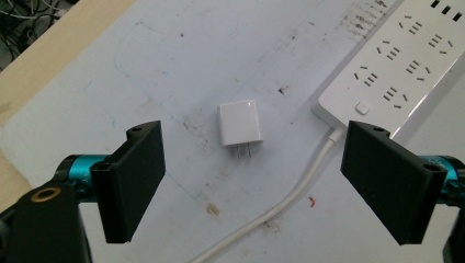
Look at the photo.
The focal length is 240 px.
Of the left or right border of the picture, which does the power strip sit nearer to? right
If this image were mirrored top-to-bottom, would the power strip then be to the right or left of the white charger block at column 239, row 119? right
